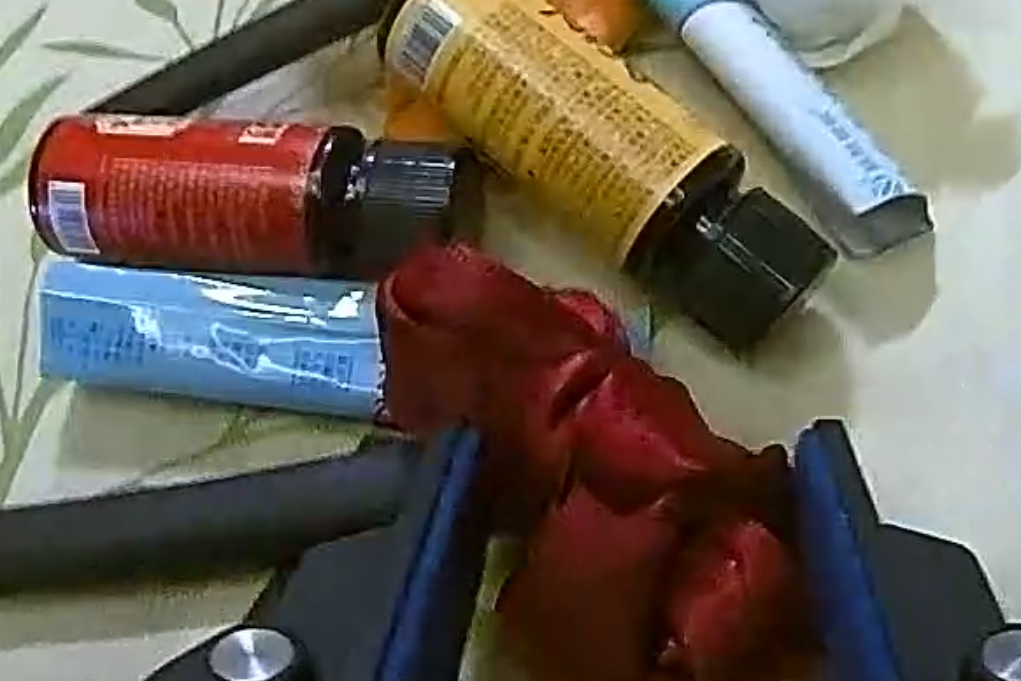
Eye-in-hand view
- If the photo were cut vertically halfway between the light blue packet seen at (204,346) and the yellow bottle seen at (590,127), would the yellow bottle seen at (590,127) be on the right or left piece?
= right
- Does the right side of the frame lie nearer to the light blue packet seen at (204,346) than the left side does?
= no
- For a loop over y counting up from 0 in top-left-origin pixel coordinates, which is reached first, the light blue packet seen at (204,346) or the yellow bottle seen at (590,127)?
= the yellow bottle
- If a robot correctly reported which side of the red bottle seen at (239,192) the yellow bottle seen at (590,127) is on, what did it report, right or left?
= right
- Does the red bottle seen at (239,192) come after or before the image centre in a right-to-left scan?
= after
